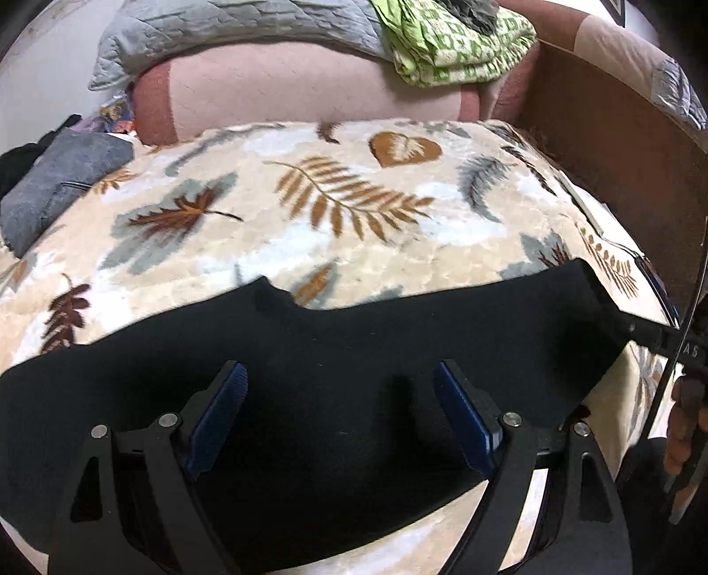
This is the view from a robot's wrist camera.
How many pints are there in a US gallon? 8 pints
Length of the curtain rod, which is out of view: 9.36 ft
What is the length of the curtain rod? The curtain rod is 9.36 ft long.
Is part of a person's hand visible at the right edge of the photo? Yes, some fingers can be seen at the right edge.
What's the length of the vector from the leaf-patterned blanket at <336, 207> to the pink bolster at <301, 89>? Use a full sentence. In the real scene, the leaf-patterned blanket at <336, 207> and the pink bolster at <301, 89> are separated by 33.8 centimeters, point to point.
Do you think point <524, 185> or the leaf-patterned blanket at <336, 207> is closer to the camera? Use a full sentence. Out of point <524, 185> and the leaf-patterned blanket at <336, 207>, closest to the camera is the leaf-patterned blanket at <336, 207>.
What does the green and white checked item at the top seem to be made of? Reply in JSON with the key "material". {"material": "fabric"}
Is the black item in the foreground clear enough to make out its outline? Yes, its dark outline stands out clearly against the lighter bedding.
